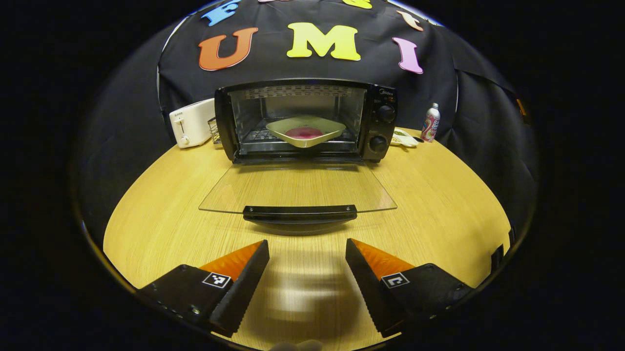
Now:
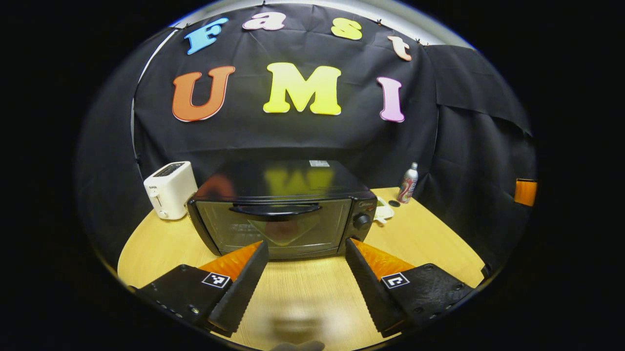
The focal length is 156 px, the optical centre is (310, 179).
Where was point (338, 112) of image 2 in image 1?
[357, 58]
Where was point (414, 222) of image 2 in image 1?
[437, 156]
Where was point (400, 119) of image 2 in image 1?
[419, 71]
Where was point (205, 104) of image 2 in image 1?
[232, 55]
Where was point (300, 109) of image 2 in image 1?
[321, 54]
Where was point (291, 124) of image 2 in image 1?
[314, 67]
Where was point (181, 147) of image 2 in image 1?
[206, 91]
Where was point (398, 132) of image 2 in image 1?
[419, 84]
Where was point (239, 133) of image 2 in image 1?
[264, 75]
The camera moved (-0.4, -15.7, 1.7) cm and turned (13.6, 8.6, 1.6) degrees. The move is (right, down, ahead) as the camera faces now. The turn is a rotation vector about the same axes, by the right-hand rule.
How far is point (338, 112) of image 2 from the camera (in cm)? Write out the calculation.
In image 1: (357, 58)
Lens distortion: too large to triangulate
Depth ≈ 60.6 cm
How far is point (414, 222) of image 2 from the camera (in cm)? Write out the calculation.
In image 1: (437, 156)
Lens distortion: too large to triangulate
Depth ≈ 41.4 cm
